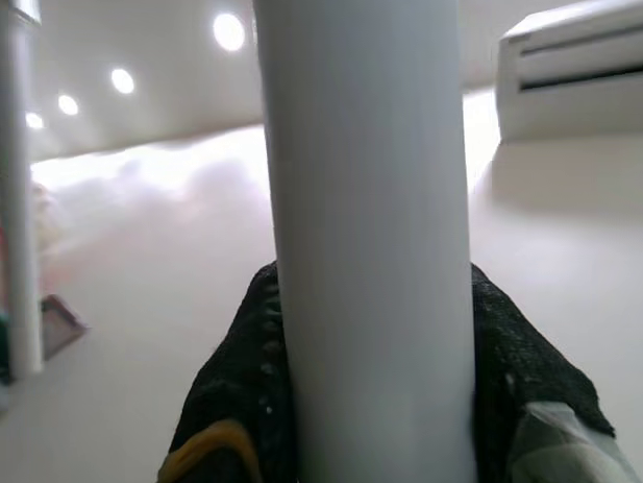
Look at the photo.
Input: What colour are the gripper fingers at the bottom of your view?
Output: Mostly black
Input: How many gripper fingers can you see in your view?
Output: I can see two gripper fingers.
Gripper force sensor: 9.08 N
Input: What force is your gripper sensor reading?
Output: 9.08 N
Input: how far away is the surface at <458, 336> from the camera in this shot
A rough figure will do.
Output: 6 cm
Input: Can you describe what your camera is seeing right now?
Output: A thick, smooth upright cylinder fills the middle of the view between two dark gripper fingers, with a pale wall, a row of ceiling lights and a boxy unit mounted high up behind it.
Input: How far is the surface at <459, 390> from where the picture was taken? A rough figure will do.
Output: 6 cm
